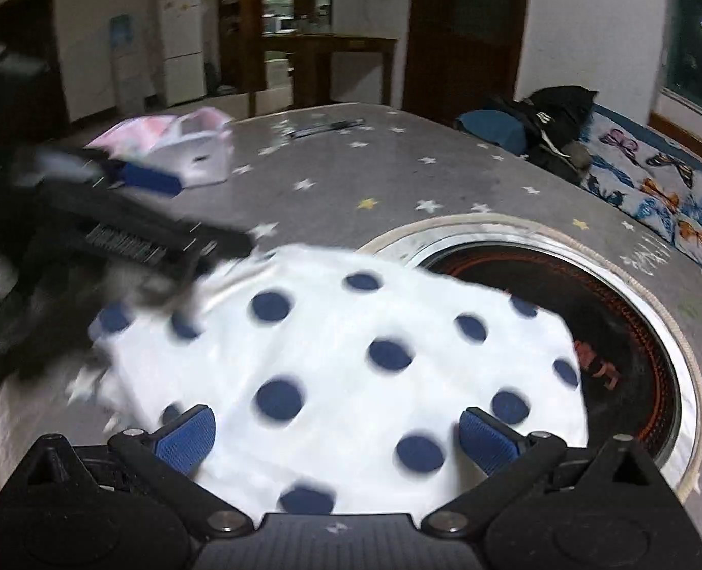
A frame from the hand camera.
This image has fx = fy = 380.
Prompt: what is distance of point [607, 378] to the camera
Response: Around 21.3 cm.

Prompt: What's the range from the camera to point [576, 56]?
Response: Looks like 149.2 cm.

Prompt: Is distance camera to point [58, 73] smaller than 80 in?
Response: no

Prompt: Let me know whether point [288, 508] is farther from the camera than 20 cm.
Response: no

